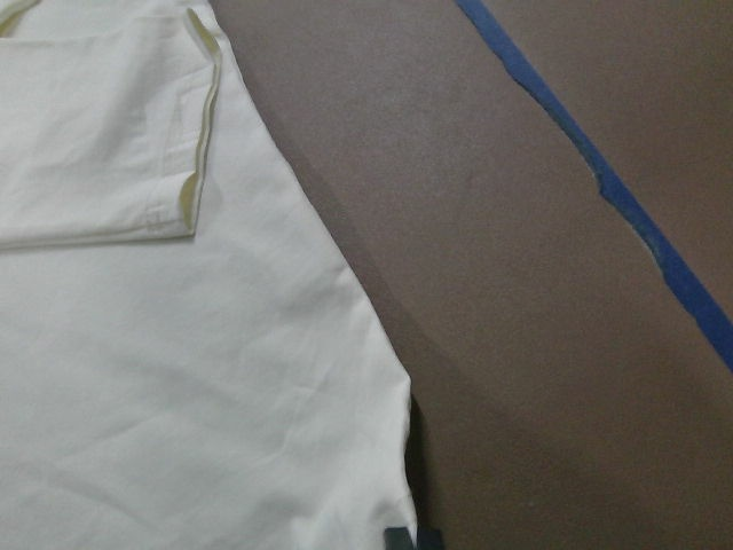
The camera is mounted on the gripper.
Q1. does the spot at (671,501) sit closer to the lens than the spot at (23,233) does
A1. Yes

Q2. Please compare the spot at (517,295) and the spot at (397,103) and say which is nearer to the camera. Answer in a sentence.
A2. Between the spot at (517,295) and the spot at (397,103), the one closer to the camera is the spot at (517,295).

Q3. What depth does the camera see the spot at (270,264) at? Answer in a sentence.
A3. The camera sees the spot at (270,264) at a depth of 22.8 centimetres.

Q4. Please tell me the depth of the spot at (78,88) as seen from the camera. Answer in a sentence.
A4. The distance from the camera to the spot at (78,88) comes out to 28.1 centimetres.

